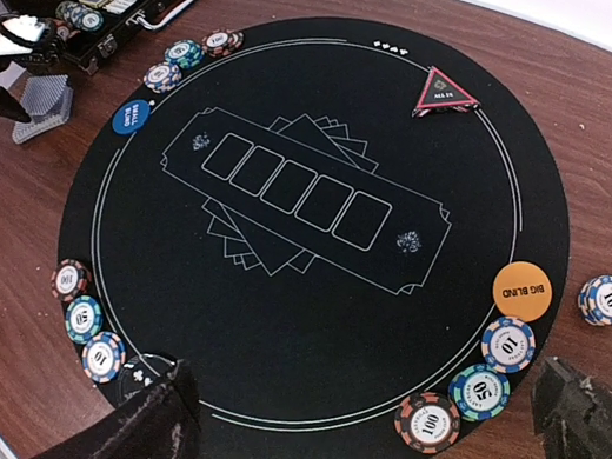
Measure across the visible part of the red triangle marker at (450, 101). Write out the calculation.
Real size ≈ 5.0 cm
Opposite edges: (422, 90), (469, 109)
Size in pixels = √((469 − 422)² + (109 − 90)²) = 51 px
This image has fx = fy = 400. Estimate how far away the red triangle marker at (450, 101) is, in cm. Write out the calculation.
Distance = focal length × real size / size in pixels = 400 × 5.0 / 51 = 39.2 cm
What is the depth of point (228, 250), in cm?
31.0
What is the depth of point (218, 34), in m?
0.439
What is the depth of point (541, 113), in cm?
38.2
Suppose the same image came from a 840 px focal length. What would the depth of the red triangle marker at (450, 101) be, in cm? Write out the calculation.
Distance = focal length × real size / size in pixels = 840 × 5.0 / 51 = 82.4 cm
